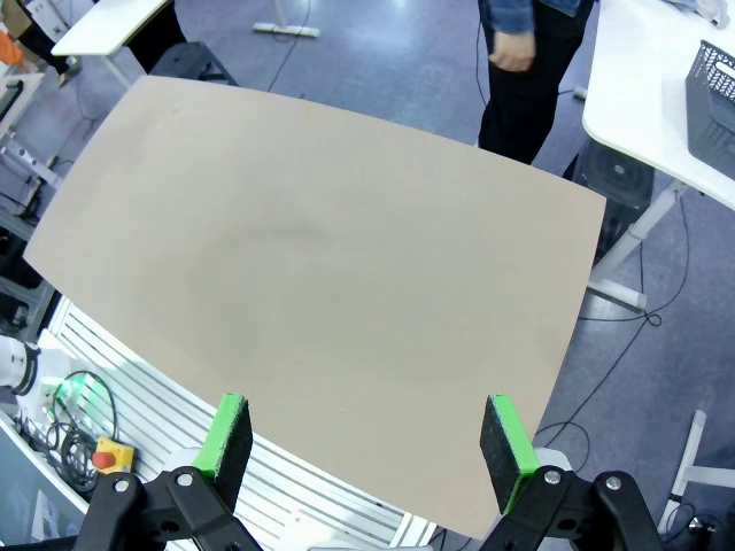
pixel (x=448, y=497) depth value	53 cm
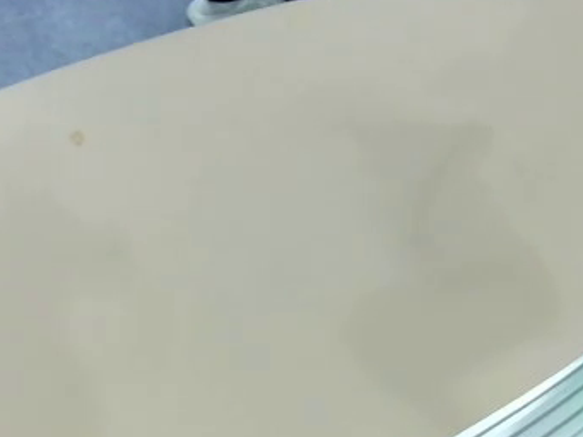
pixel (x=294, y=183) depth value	74 cm
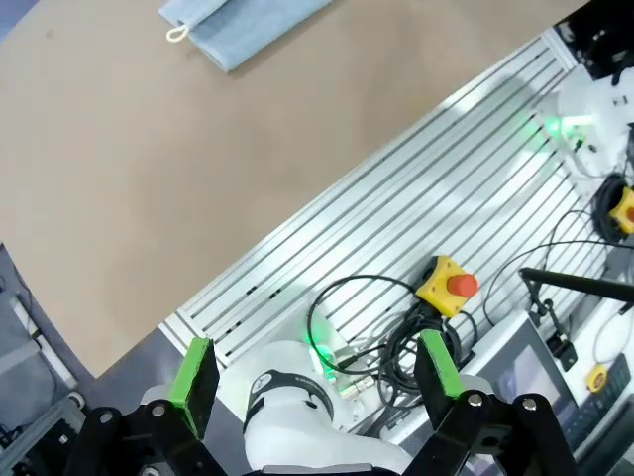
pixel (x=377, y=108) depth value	45 cm
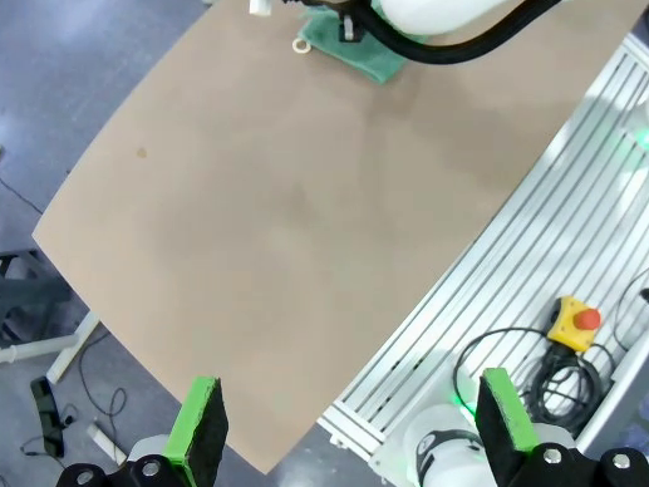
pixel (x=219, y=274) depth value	69 cm
